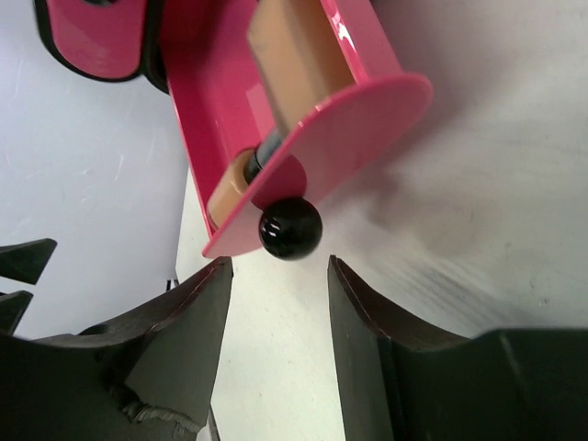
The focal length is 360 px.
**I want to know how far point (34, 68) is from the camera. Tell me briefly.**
Point (34, 68) has a depth from the camera of 66.9 cm.

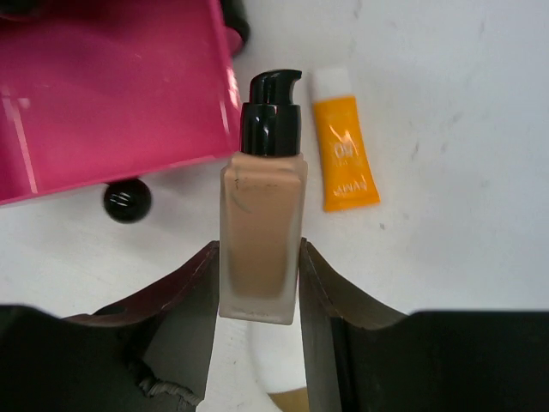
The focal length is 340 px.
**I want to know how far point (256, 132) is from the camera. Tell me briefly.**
Point (256, 132) has a depth from the camera of 12.9 cm.

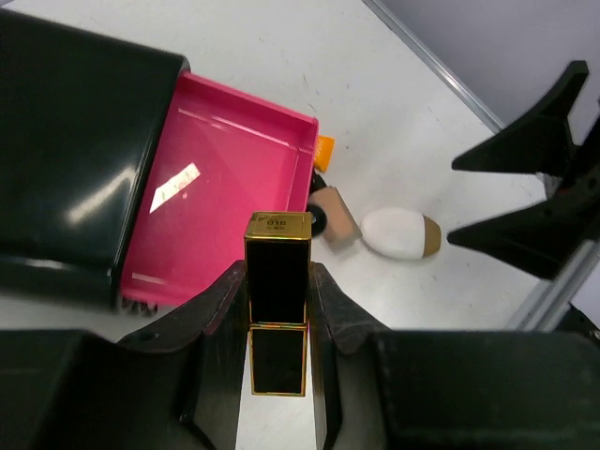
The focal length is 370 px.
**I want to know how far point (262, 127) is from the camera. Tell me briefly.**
Point (262, 127) has a depth from the camera of 30.6 cm.

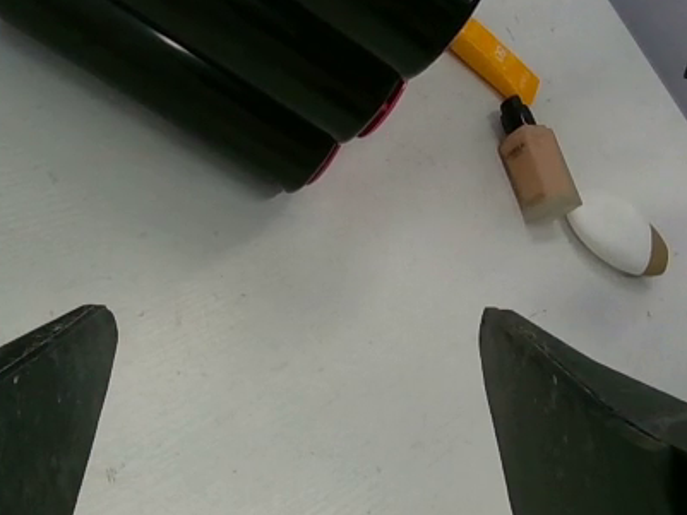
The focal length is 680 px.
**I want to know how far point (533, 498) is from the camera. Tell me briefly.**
Point (533, 498) has a depth from the camera of 11.4 cm.

